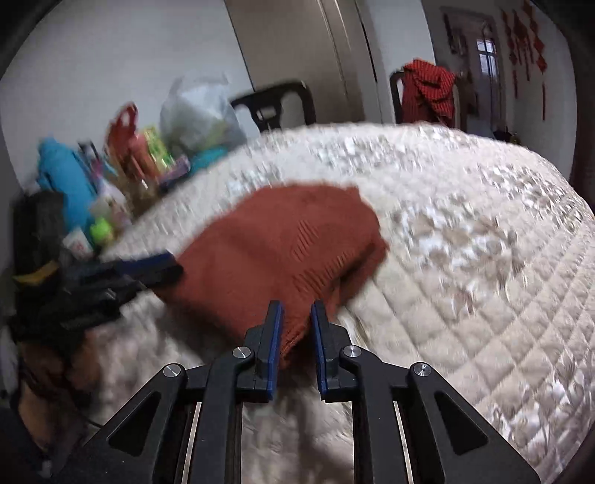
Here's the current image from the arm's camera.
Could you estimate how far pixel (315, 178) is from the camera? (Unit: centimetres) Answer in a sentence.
Seen from the camera, pixel (315, 178) lies at a depth of 35.1 cm.
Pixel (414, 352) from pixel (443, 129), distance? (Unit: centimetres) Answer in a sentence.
Going straight from pixel (414, 352) to pixel (443, 129) covers 55.0 cm.
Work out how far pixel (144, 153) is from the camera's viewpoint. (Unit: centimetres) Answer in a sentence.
The estimated depth of pixel (144, 153) from the camera is 61.8 cm.
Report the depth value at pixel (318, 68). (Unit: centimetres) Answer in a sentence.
Relative to the camera, pixel (318, 68) sits at a depth of 85.9 cm.
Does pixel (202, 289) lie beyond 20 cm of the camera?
no
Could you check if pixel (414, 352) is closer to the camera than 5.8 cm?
no
